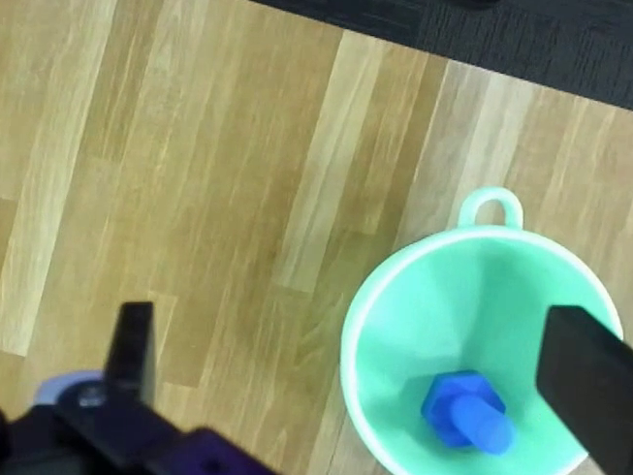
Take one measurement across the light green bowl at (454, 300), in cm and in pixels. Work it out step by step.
Real size ≈ 15.7 cm
Opposite edges: (381, 462), (582, 261)
Size in the image = √((582 − 381)² + (462 − 261)²) = 284 px
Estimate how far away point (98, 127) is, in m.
0.433
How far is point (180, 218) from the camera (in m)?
0.439
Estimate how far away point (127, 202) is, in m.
0.438
